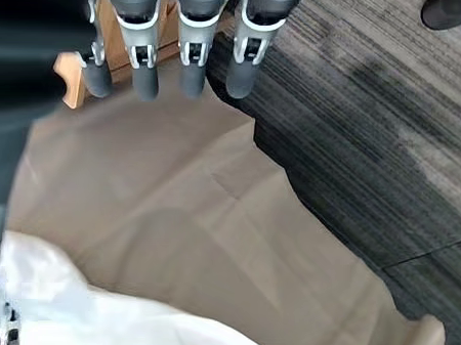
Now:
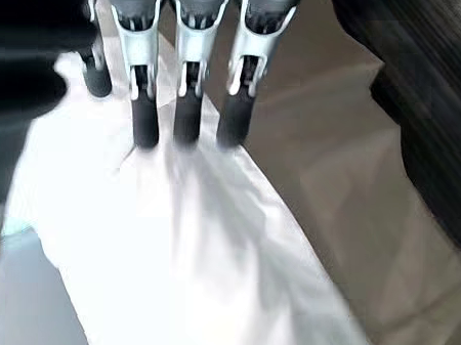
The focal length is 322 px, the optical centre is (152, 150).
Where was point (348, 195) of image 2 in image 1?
[258, 243]
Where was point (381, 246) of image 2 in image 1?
[295, 278]
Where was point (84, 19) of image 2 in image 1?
on the gripper
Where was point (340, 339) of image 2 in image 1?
out of view
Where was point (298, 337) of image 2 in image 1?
out of view
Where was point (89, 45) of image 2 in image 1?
on the gripper
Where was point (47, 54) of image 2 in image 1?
on the gripper
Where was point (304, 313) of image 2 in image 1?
out of view
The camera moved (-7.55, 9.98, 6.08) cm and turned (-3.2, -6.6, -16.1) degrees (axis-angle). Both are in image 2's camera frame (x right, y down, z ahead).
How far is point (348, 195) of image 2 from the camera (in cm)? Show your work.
Match in image 1: (258, 243)
Lens distortion: small
Corrected for the turn = (258, 243) rotated by (3.2, 6.6, 16.1) degrees = (269, 259)
Disparity in x = 269 - 348 = -79 px
Pixels from centre = 269 - 152 = 117 px
Depth = (focal length · move right - pixels from centre · move ahead) / disparity = (322 · (-7.55) - 117 · 6.08) / (-79) = (-2431.1 - 711.36) / (-79) = -3142.46 / (-79) = 39.8 cm
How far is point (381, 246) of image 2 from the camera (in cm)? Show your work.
Match in image 1: (295, 278)
Lens distortion: small
Corrected for the turn = (295, 278) rotated by (3.2, 6.6, 16.1) degrees = (296, 304)
Disparity in x = 296 - 381 = -85 px
Pixels from centre = 296 - 152 = 144 px
Depth = (focal length · move right - pixels from centre · move ahead) / disparity = (322 · (-7.55) - 144 · 6.08) / (-85) = (-2431.1 - 875.52) / (-85) = -3306.62 / (-85) = 38.9 cm
